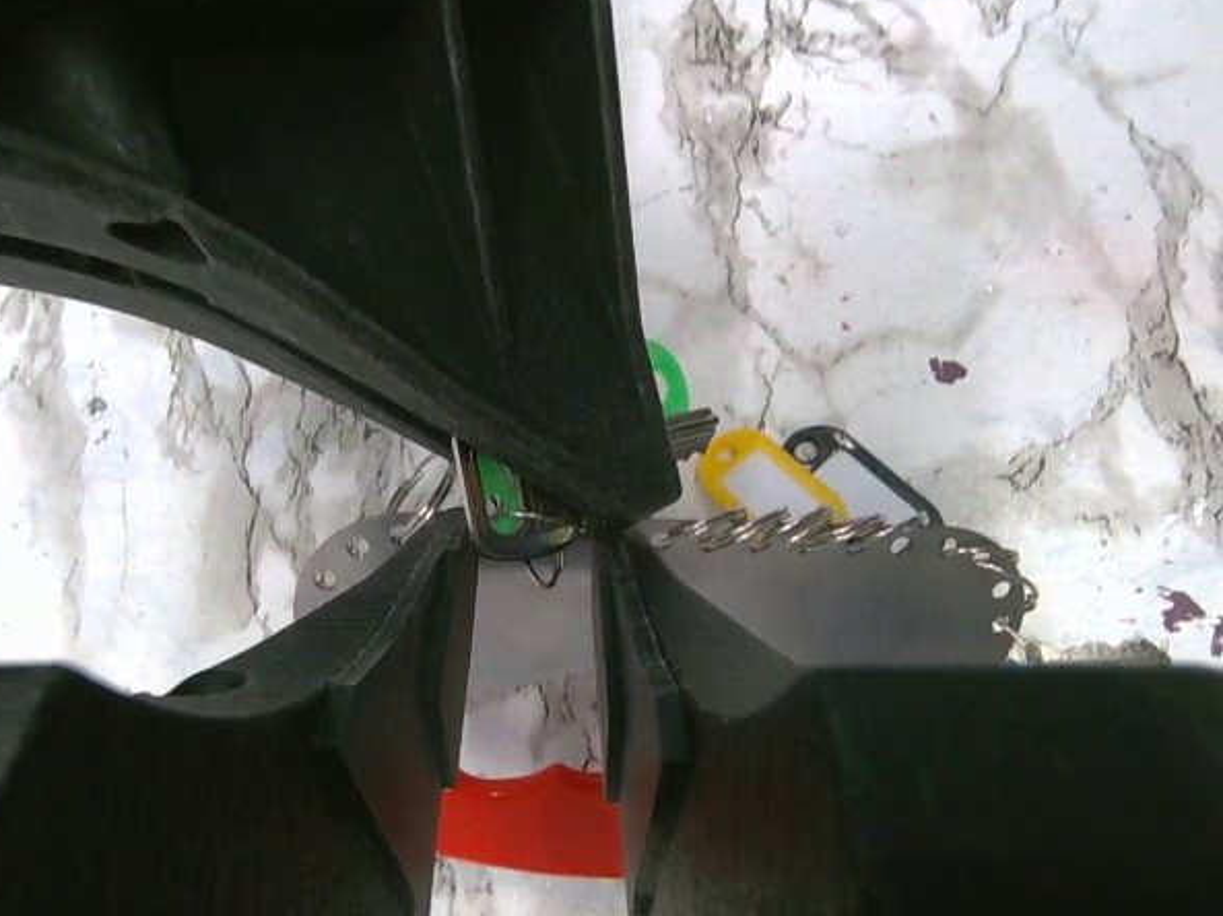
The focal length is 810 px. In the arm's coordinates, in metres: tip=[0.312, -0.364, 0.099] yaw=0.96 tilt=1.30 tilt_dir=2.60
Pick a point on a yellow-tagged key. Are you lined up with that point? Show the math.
Yellow-tagged key: pixel (749, 473)
Spot straight below the gripper: (533, 533)
Offset right in the image ≈ 0.039 m
Offset up in the image ≈ 0.036 m
Image right, in the arm's axes = (cos(yaw), sin(yaw)) = (cos(0.96), sin(0.96)) = (0.574, 0.819)
Image up, in the arm's axes = (-sin(yaw), cos(yaw)) = (-0.819, 0.574)
Move = offset right · image right + offset up · image up = 0.039 · (0.574, 0.819) + 0.036 · (-0.819, 0.574) = (-0.007, 0.053) m
Target = tip + move = (0.312, -0.364) + (-0.007, 0.053) = (0.305, -0.311) m
Length of the move = √((-0.007)² + 0.053²) = 0.053 m
Lined up (within 0.02 m)? 0.053 ≥ 0.02, so no
